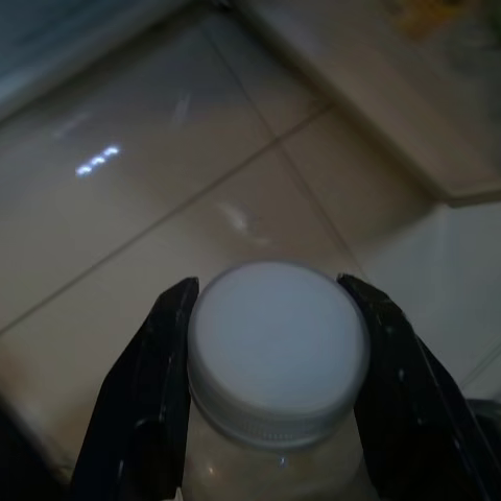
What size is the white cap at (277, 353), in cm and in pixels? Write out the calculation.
True size: about 3.7 cm
Opposite edges: (268, 449), (287, 262)
Size in the image = sqrt((287 - 268)^2 + (449 - 262)^2) = 188 px
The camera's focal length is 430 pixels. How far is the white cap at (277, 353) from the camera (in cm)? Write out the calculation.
Distance = focal length * true size / size in the image = 430 * 3.7 / 188 = 8.5 cm
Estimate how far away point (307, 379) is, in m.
0.07
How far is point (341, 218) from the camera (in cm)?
77.6
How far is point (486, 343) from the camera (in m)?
0.83
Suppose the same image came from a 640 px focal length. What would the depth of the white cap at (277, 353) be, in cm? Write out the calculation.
Distance = focal length * true size / size in the image = 640 * 3.7 / 188 = 12.6 cm
